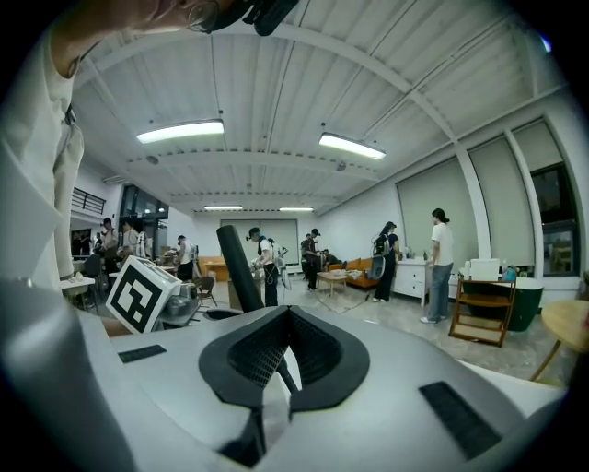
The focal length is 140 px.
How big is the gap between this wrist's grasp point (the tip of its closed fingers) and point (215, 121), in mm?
1810

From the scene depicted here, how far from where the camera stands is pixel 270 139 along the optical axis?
1.89 m

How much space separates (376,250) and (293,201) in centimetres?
273.6

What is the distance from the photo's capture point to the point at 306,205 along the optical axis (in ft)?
15.51

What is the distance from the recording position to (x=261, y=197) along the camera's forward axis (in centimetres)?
398.1

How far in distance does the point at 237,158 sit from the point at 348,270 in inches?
154.38

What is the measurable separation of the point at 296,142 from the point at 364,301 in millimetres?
3062

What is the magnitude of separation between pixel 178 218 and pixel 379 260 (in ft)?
21.17

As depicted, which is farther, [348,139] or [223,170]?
[223,170]

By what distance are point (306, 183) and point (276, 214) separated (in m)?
2.16

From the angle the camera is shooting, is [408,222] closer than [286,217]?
Yes

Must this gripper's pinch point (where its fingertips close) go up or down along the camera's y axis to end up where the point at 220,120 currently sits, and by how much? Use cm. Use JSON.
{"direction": "up", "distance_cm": 128.3}

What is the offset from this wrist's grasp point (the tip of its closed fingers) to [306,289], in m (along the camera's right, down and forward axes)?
(0.323, 1.357, 3.415)

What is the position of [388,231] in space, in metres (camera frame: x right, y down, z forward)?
(1.803, -0.066, 2.354)

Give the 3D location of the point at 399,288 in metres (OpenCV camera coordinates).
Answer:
(1.956, 0.974, 2.125)

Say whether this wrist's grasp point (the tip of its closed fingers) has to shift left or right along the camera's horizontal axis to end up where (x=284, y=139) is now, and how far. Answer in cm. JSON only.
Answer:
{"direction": "left", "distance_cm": 13.6}

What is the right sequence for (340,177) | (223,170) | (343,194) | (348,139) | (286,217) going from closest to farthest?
1. (348,139)
2. (223,170)
3. (340,177)
4. (343,194)
5. (286,217)

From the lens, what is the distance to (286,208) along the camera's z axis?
4.43 m

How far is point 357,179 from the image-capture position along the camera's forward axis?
3304 millimetres

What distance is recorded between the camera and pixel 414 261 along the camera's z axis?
1.94m

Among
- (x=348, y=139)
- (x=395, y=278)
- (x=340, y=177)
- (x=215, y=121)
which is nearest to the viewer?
(x=215, y=121)

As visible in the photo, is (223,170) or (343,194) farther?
(343,194)

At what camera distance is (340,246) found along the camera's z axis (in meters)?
4.72

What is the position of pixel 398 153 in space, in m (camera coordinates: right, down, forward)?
(2.046, -1.594, 2.108)

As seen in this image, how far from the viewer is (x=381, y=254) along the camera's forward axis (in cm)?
231.6

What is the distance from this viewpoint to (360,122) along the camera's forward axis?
1.55 meters

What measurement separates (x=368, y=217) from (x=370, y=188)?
2.593ft
